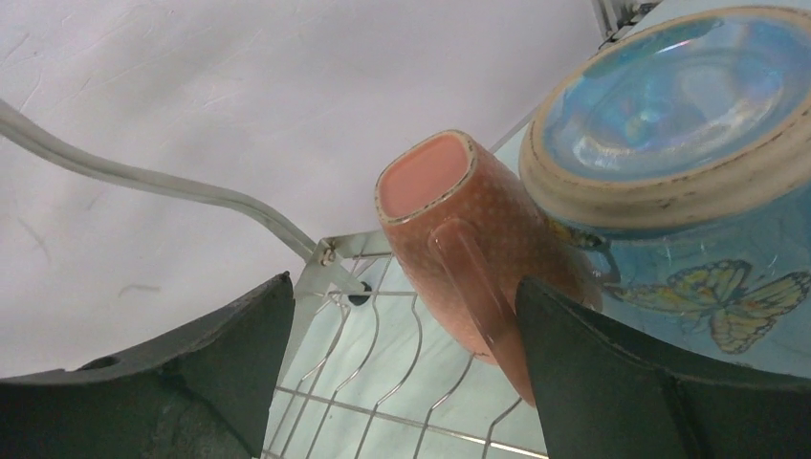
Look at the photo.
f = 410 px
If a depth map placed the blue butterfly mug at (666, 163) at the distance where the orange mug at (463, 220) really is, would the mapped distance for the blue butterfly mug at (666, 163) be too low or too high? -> Too high.
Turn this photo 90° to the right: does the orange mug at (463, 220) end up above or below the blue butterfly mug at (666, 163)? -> Above.
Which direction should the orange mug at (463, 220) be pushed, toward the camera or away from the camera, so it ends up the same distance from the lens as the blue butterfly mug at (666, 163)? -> Toward the camera.
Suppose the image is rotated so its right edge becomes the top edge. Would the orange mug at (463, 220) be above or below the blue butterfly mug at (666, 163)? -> Below.
